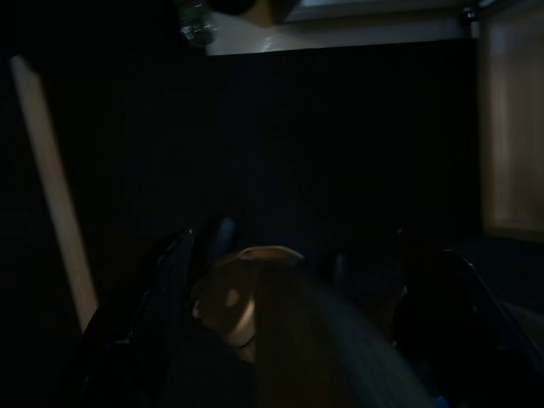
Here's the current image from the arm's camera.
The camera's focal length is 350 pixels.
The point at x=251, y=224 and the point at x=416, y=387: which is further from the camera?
The point at x=251, y=224.
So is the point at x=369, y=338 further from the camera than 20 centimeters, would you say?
Nope.
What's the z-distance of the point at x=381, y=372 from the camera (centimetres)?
8.2 centimeters.
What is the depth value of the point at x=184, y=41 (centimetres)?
62.1 centimeters.
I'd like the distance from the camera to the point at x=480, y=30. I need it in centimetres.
76.5 centimeters.
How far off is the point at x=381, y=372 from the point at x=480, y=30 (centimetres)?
91.5 centimeters.
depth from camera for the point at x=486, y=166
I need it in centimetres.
83.5 centimeters.
